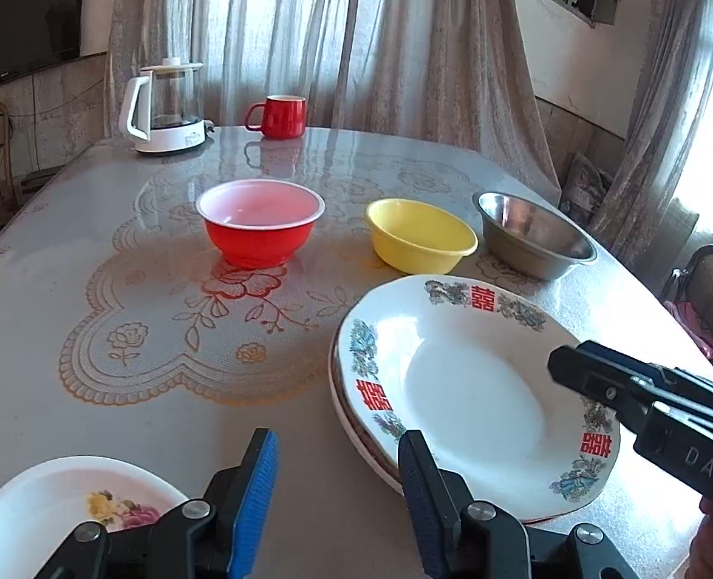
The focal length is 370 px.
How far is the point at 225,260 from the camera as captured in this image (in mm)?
335

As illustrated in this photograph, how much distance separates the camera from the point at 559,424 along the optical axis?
0.704 feet

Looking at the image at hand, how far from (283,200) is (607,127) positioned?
9.642ft

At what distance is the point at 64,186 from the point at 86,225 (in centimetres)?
19.7

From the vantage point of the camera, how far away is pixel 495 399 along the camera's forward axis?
0.241 metres

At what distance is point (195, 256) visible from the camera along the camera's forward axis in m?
0.334

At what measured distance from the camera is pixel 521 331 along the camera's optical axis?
0.278 metres

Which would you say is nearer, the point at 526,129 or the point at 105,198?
the point at 105,198

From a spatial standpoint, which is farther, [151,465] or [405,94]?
[405,94]

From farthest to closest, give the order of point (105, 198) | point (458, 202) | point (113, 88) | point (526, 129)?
point (526, 129), point (113, 88), point (458, 202), point (105, 198)

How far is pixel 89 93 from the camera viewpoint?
1364 millimetres

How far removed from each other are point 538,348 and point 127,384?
11.79 inches

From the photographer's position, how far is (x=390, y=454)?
157mm

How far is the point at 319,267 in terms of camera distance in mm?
349

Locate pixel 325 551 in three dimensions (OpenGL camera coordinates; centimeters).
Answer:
(-1.4, -12.8, -15.0)

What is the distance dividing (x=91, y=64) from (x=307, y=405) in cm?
209.5

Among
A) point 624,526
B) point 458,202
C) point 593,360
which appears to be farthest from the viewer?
point 458,202

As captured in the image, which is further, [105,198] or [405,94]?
[405,94]

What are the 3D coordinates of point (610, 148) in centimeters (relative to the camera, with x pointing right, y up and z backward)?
(191.3, 113.4, -220.7)

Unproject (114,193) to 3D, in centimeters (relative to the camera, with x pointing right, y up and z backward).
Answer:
(-33.4, 14.7, -43.3)

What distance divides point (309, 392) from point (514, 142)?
6.728 ft

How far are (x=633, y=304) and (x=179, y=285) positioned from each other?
0.585m

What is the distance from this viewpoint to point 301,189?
0.366 m
